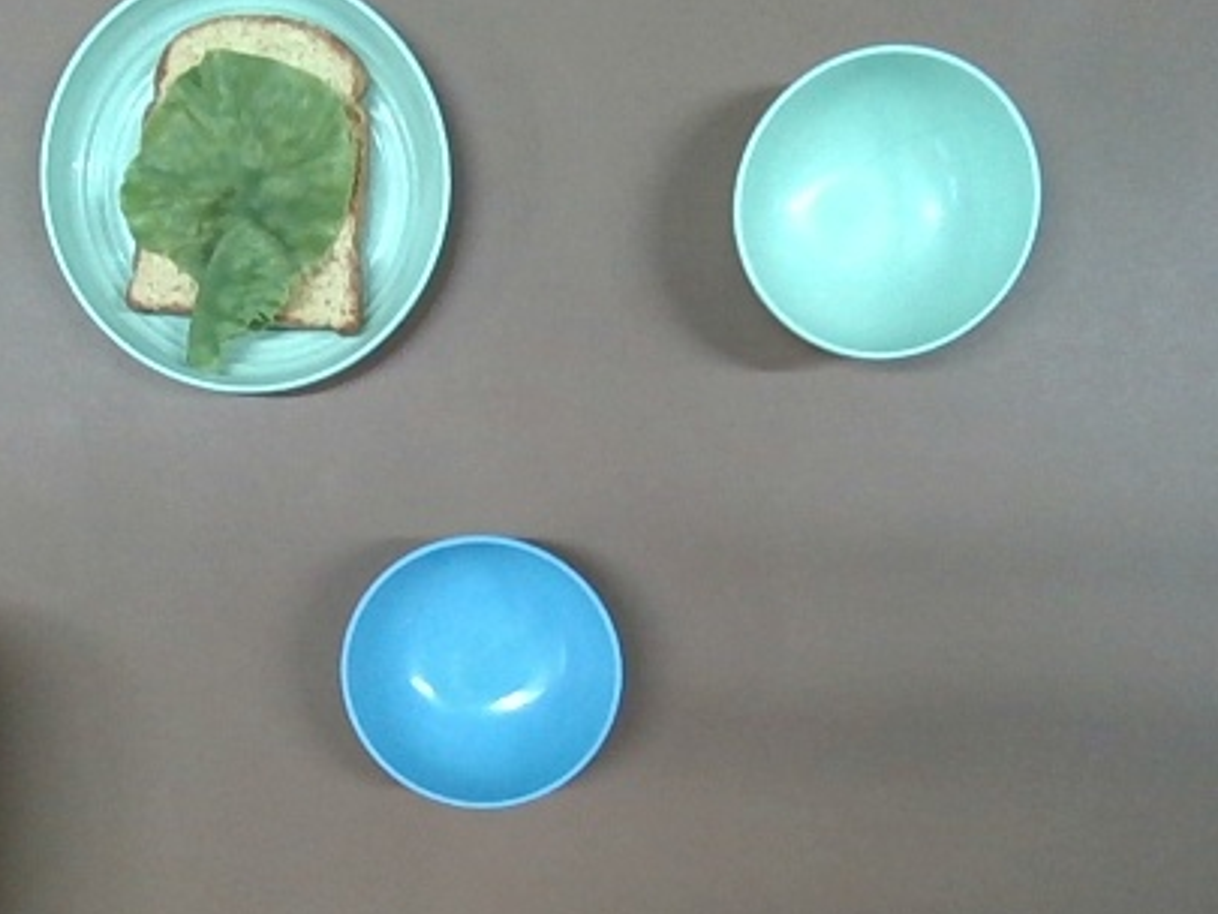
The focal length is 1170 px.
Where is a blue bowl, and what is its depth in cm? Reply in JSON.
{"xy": [482, 671], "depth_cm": 61.2}
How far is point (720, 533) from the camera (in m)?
0.60
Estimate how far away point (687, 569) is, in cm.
60.5
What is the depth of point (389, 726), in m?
0.59
